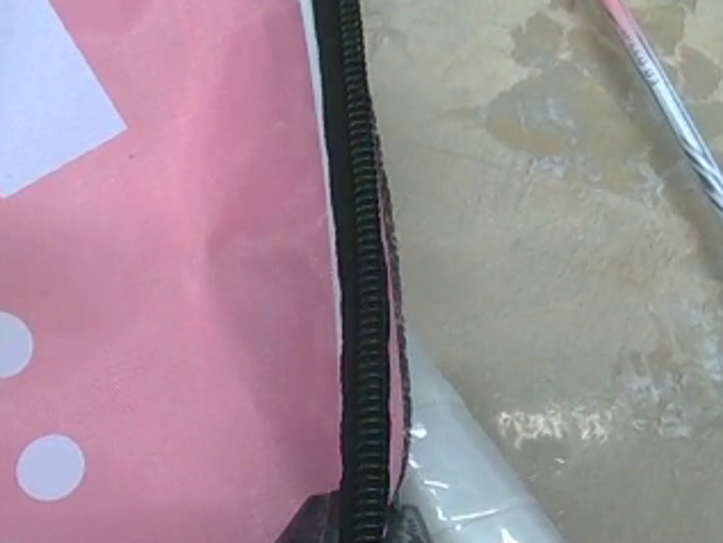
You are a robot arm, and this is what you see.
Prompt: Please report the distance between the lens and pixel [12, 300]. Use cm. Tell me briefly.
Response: The estimated depth of pixel [12, 300] from the camera is 18.1 centimetres.

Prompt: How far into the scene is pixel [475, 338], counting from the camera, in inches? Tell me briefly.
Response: The range from the camera to pixel [475, 338] is 8.9 inches.

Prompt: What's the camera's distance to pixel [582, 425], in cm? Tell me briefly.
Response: Measured from the camera, pixel [582, 425] is 22.2 centimetres away.

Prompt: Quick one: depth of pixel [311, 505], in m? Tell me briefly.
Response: Seen from the camera, pixel [311, 505] lies at a depth of 0.128 metres.

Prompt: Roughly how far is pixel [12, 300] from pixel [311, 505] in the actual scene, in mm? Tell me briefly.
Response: The distance separating pixel [12, 300] and pixel [311, 505] is roughly 86 millimetres.

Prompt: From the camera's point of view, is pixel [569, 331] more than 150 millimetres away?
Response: yes

